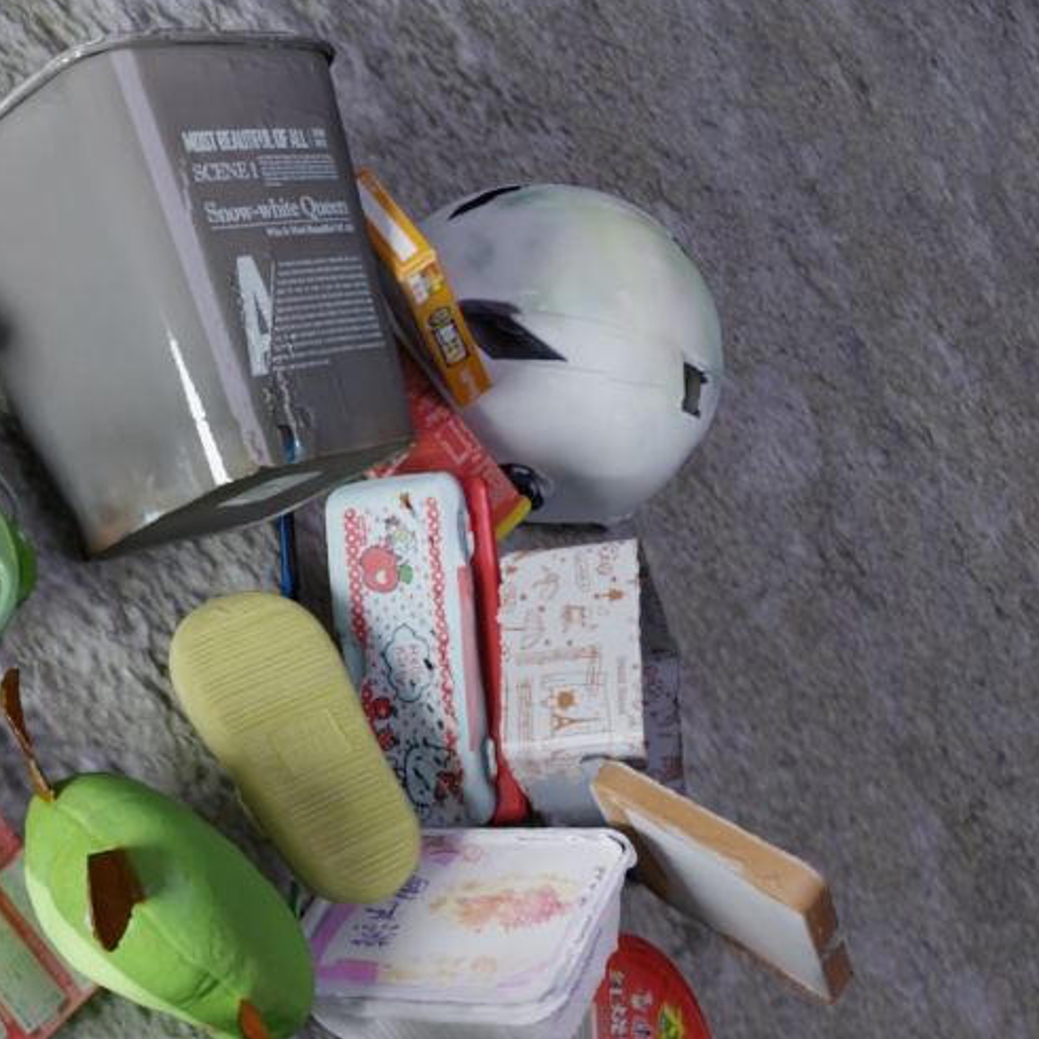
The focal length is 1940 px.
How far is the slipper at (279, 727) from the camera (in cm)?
102.5
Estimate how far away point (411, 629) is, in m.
1.057
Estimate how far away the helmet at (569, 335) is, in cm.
125.8
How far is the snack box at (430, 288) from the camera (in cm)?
110.7
